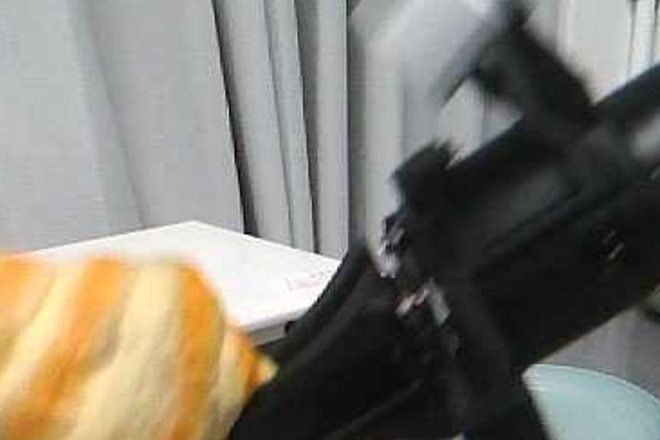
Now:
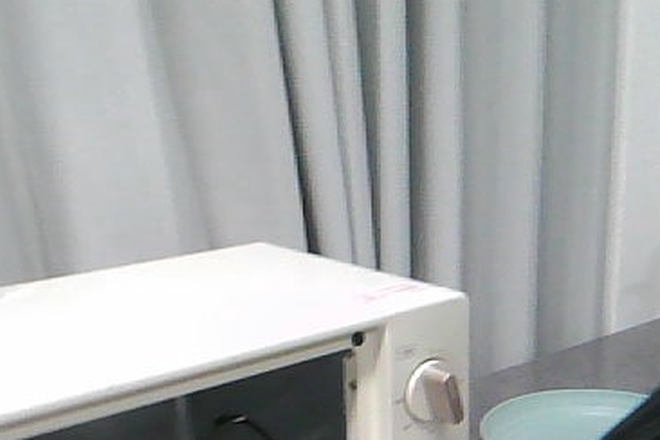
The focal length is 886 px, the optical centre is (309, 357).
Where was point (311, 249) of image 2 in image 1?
[241, 225]
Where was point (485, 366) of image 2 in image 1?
hidden
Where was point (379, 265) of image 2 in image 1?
[312, 240]
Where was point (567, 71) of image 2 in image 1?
hidden
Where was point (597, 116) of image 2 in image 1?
hidden
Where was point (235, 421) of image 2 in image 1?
hidden
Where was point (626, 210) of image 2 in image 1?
hidden
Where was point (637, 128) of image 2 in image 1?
hidden
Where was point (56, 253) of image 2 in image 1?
out of view
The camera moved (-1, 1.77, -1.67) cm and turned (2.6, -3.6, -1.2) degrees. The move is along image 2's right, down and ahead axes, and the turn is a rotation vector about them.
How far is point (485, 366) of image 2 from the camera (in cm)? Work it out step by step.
Same point in image 1: hidden, so can't triangulate
Depth by eye ~ 96.9 cm
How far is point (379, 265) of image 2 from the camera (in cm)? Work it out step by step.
Same point in image 1: (312, 240)
Lens distortion: small
Without the rotation = (312, 240) rotated by (-2.6, 3.6, 1.2) degrees = (370, 281)
Shift in y = 281 - 265 = 16 px
Pixels from centre = 281 - 357 = -76 px
Depth = (focal length * move down - pixels from centre * move ahead) / shift = (886 * 1.77 - (-76) * (-1.67)) / 16 = (1568.22 - 126.92) / 16 = 1441.3 / 16 = 90.1 cm
